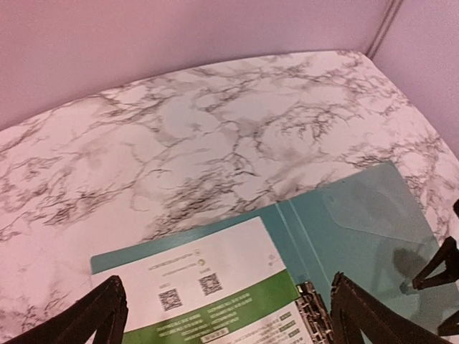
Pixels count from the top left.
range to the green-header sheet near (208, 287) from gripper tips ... 16.2 cm.
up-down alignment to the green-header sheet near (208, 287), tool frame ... Down by 12.6 cm.
